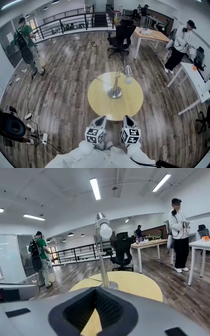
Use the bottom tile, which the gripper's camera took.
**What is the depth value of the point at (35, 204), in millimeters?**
2481 mm or so.

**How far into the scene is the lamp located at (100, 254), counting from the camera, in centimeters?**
Close to 42.4 cm.

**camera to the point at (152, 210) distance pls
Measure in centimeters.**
Looks like 371.2 cm.

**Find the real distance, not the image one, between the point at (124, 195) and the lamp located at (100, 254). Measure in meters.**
Best guess: 4.772 m.

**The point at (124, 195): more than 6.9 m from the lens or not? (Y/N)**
N

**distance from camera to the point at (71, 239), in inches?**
It's roughly 206.1 in from the lens.

